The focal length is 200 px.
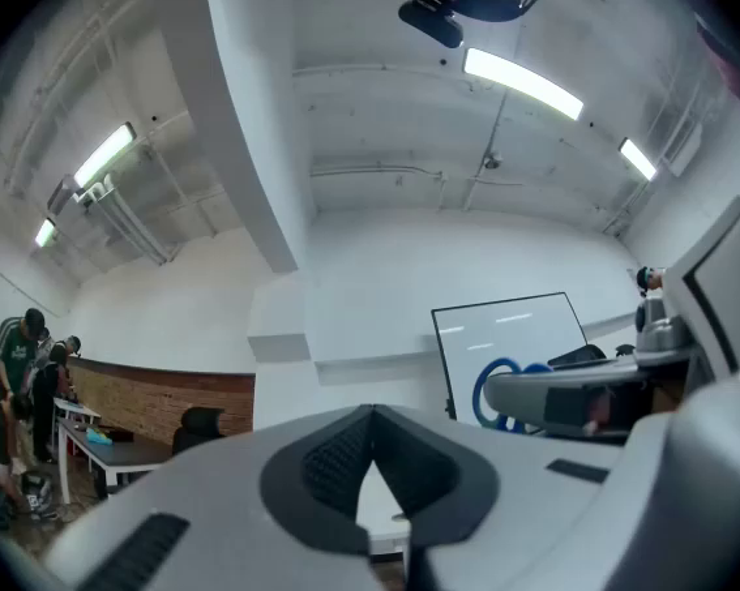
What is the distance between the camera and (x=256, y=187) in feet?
2.877

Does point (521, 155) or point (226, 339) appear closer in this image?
point (226, 339)

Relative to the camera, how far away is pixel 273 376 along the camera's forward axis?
1176mm

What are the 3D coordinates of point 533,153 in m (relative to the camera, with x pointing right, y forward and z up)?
(1.909, 1.644, 1.734)

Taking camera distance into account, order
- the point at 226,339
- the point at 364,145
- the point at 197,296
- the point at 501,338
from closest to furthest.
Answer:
the point at 501,338, the point at 226,339, the point at 197,296, the point at 364,145

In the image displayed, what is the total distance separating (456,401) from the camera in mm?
976

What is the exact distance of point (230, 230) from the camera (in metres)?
2.118

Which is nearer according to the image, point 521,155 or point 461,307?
point 461,307

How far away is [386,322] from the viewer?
4.639 ft

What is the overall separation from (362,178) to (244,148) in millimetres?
1372

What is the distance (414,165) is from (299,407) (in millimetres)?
2399

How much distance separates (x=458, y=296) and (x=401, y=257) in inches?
24.21

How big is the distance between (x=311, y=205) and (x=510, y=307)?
2018 mm

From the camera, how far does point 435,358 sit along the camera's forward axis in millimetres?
1417

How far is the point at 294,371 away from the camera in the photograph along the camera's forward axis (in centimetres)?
119.6

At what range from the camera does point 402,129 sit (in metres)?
1.632

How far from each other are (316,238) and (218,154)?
123.6 centimetres

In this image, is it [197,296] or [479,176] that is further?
[479,176]

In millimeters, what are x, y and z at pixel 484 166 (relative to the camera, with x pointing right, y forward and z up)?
(1109, 1583, 1288)

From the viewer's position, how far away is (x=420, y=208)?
7.274 ft

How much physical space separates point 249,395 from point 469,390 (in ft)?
5.093

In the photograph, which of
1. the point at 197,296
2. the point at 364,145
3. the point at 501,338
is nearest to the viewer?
the point at 501,338

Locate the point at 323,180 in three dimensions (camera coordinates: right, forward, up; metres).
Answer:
(-0.480, 1.844, 1.175)
